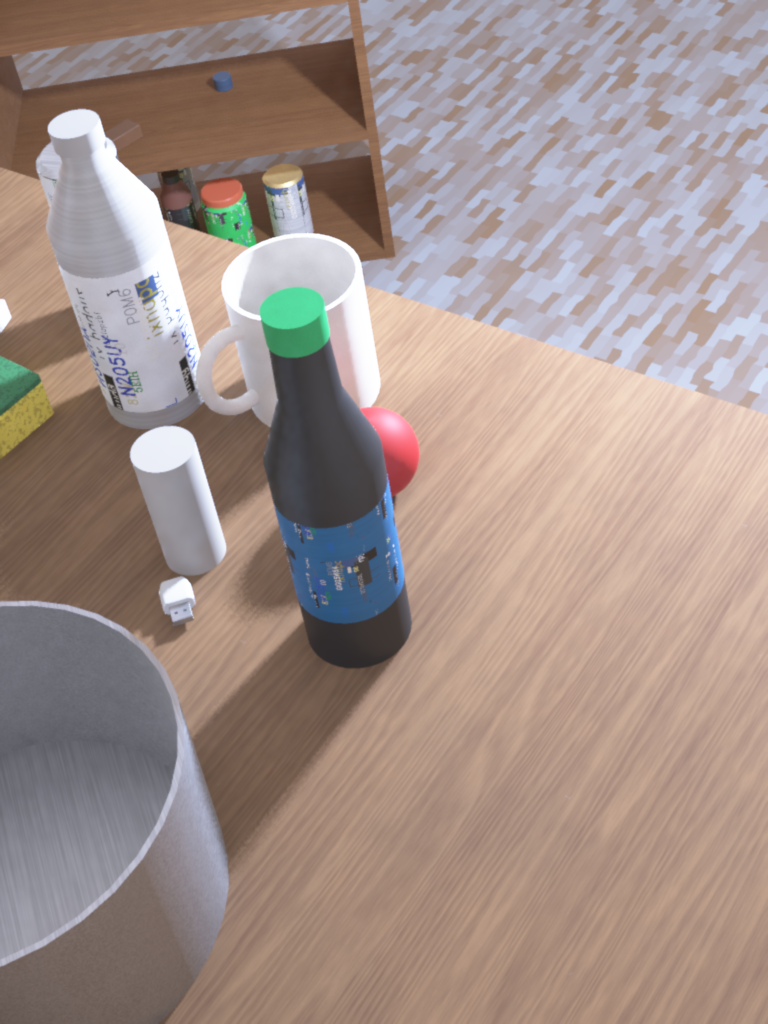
Okay, the USB stick at pixel (177, 600) versus the bottle at pixel (331, 493): which one's closer to the camera?

the bottle

What's the depth of the cylinder at pixel (178, 499) in this frame in centimetres? A rough figure will do.

84 cm

Can you tell if the spot at (64, 319) is more than 200 cm away from the camera? (yes/no)

no

Any idea how far the spot at (740, 74) is from the bottle at pixel (331, 493) in centimetres? A rough figure will do.

223 cm

Please give distance of the cylinder at pixel (178, 499) from the USB stick at pixel (177, 600). (in centimetres) A rough figure will do.

6 cm

is the spot at (20, 425) closer than 200 cm to the camera
(yes/no)

yes

What distance separates the spot at (110, 867) from the camera in centimetres? A rough figure will do.

75 cm

